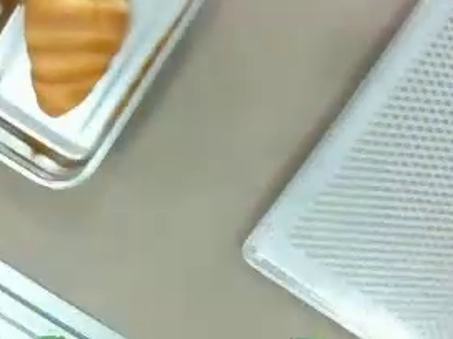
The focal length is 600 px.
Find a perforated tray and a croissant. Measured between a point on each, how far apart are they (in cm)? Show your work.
Perforated tray: pixel (432, 221), depth ≈ 44.5 cm
Croissant: pixel (77, 9), depth ≈ 37.6 cm
Offset across the image ≈ 29.9 cm
Depth offset = 44.5 − 37.6 = 6.9 cm
Straight-line distance = √(offset across the image² + depth offset²) = √(29.9² + 6.9²) = 30.7 cm
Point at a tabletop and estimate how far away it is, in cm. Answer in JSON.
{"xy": [315, 68], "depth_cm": 42.4}
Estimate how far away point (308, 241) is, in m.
0.454
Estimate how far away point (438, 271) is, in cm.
45.5
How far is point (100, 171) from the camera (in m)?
0.449
